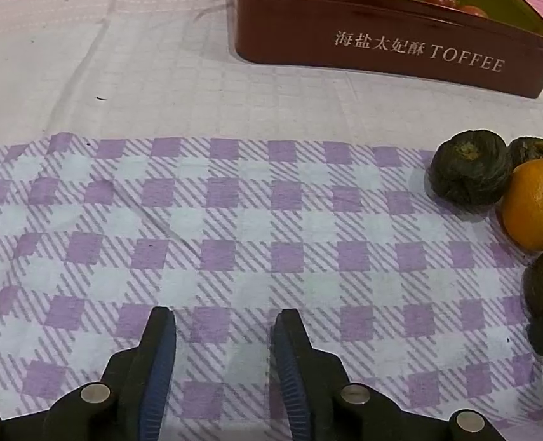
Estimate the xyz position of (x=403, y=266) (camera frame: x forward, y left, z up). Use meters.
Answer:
(0.149, -0.053, -0.018)

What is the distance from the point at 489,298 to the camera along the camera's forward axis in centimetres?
14.6

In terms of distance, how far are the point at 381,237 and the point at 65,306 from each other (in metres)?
0.123

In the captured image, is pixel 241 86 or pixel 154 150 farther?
pixel 241 86

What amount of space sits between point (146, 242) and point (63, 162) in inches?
2.31

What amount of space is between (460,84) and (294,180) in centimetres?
15.2

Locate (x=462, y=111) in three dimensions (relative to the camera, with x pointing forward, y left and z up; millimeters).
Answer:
(211, -117, 64)

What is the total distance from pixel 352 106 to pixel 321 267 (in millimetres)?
96

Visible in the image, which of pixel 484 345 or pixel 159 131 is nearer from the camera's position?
pixel 484 345

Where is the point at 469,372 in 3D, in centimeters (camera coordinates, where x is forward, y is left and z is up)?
(12.8, -7.7, -5.7)

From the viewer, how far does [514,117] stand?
21.9cm

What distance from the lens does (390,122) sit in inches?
7.64

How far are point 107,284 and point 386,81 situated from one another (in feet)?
0.611

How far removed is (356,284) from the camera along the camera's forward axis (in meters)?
0.142

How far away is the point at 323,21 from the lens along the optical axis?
0.621 ft

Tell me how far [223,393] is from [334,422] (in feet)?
0.171

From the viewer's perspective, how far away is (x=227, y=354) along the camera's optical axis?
12.3 centimetres

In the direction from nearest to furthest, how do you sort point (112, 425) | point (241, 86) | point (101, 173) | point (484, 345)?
point (112, 425) < point (484, 345) < point (101, 173) < point (241, 86)

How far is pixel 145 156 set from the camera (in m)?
0.163

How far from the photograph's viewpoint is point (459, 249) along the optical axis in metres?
0.156

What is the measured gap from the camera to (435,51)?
0.206m

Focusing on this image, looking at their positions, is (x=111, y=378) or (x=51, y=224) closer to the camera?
(x=111, y=378)

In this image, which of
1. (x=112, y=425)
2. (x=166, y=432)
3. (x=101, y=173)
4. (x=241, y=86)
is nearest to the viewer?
(x=112, y=425)
